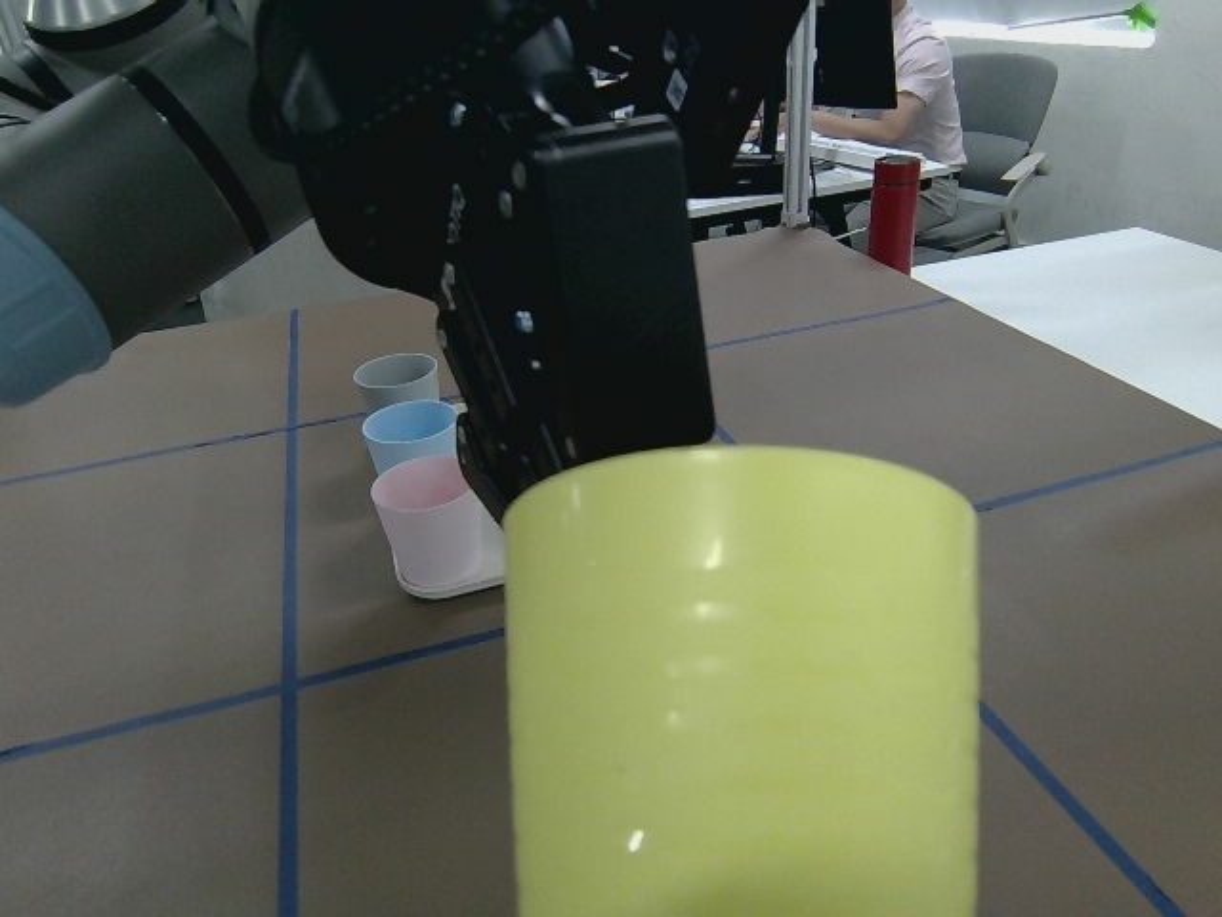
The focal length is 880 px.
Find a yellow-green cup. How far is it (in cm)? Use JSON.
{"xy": [739, 625], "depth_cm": 11.1}
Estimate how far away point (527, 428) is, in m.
0.203
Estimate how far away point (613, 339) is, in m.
0.172
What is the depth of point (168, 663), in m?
0.617
